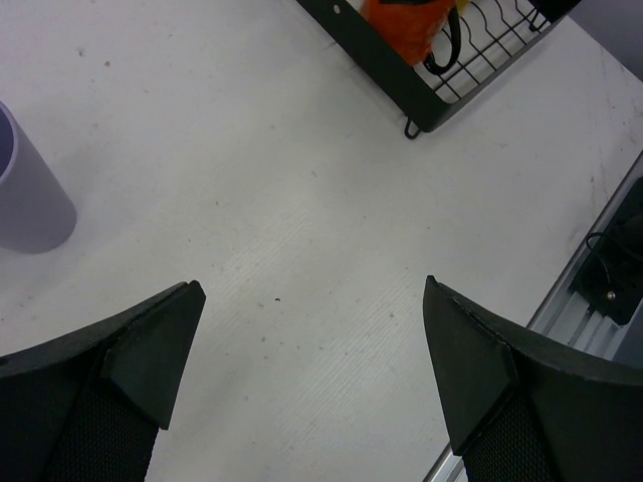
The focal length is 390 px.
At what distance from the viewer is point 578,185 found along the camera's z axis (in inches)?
18.59

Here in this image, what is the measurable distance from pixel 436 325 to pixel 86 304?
1.001 feet

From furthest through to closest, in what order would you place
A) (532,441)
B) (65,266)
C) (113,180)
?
(113,180)
(65,266)
(532,441)

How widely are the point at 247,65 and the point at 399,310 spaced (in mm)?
301

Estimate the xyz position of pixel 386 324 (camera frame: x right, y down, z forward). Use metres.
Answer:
(0.056, 0.077, 0.373)

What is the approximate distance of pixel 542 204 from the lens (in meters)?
0.45

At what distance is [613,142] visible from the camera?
1.657ft

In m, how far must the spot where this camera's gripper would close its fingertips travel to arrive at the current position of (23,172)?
0.21

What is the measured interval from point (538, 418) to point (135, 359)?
0.307ft

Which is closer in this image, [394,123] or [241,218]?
[241,218]

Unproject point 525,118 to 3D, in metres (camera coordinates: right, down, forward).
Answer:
(0.246, -0.156, 0.483)

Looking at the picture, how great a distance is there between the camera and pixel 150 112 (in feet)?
1.24

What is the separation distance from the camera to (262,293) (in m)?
0.36

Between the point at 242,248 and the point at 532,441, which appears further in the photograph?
the point at 242,248

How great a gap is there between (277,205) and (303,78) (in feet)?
0.50

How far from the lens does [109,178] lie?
1.161ft

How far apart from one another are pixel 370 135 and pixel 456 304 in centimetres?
33.8

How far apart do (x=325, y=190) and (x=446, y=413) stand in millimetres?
299

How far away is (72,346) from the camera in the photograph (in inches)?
3.42

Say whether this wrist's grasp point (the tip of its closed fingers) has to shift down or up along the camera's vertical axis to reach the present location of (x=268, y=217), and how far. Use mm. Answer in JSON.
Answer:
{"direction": "up", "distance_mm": 50}

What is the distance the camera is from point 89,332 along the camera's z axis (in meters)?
0.10

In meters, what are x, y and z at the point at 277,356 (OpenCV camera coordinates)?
(-0.044, 0.099, 0.344)

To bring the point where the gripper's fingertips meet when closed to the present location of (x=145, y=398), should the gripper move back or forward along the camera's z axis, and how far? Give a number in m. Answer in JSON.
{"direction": "back", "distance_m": 0.041}

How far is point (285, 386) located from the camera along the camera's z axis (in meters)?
0.34

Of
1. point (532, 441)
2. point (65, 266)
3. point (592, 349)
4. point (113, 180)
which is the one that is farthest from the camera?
point (592, 349)

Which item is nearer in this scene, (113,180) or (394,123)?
(113,180)

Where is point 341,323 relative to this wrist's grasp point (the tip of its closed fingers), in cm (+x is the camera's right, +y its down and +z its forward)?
(2.0, 5.0, 21.6)
